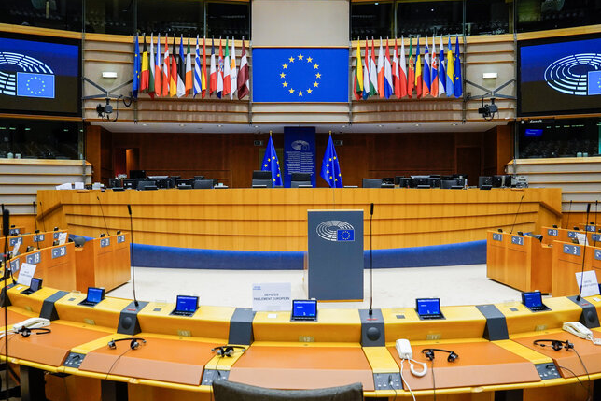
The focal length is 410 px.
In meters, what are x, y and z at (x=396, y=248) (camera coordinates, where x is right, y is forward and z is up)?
(1.86, 7.92, -0.93)

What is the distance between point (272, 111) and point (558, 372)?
1033 centimetres

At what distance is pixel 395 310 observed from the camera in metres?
2.84

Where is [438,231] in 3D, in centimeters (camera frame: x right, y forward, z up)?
(269, 800, -61)

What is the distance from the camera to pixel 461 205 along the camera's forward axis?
8.01 m

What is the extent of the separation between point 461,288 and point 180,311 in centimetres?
495

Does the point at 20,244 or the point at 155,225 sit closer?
the point at 20,244

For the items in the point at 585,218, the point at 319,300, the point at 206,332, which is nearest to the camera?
the point at 206,332

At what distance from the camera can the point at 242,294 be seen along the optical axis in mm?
5958

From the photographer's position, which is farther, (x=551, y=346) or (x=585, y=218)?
(x=585, y=218)

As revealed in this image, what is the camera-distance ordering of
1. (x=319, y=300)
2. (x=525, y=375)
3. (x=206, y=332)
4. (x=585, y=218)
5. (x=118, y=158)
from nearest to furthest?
(x=525, y=375) < (x=206, y=332) < (x=319, y=300) < (x=585, y=218) < (x=118, y=158)

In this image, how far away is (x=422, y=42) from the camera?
11705 millimetres

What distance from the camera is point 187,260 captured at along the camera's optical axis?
790 cm

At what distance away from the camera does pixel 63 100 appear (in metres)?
11.2

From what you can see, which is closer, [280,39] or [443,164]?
[280,39]

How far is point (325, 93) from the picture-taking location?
38.4 ft

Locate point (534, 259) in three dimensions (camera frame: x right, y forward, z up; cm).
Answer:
(349, 610, -88)

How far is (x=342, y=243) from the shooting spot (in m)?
5.51

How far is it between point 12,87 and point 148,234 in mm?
6547

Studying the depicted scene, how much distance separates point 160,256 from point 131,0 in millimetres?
8061

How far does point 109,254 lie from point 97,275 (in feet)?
1.56

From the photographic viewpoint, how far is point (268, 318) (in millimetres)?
2698

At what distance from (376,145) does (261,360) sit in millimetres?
11992
